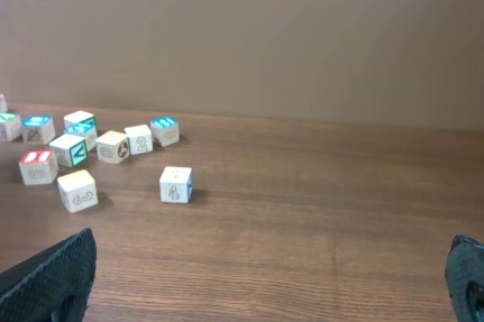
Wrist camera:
Sideways, where's the pale block at (76,183) compared to the fingertips?
0.208 meters left
how far sideways is the plain block at (39,164) from the tool tip
0.268 meters left
Teleop check — nudging the hand 0.7 meters forward, would it still be short of the plain block at (39,164)?
no
if the hand moves 0.4 meters straight ahead, does it still fall short of the pale block at (76,183)
no
